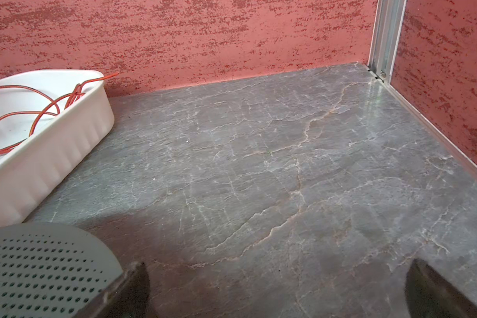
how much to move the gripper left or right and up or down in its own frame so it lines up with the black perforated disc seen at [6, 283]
left 14.3 centimeters, down 4.6 centimeters

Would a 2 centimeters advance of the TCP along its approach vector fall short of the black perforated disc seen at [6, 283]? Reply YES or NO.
YES

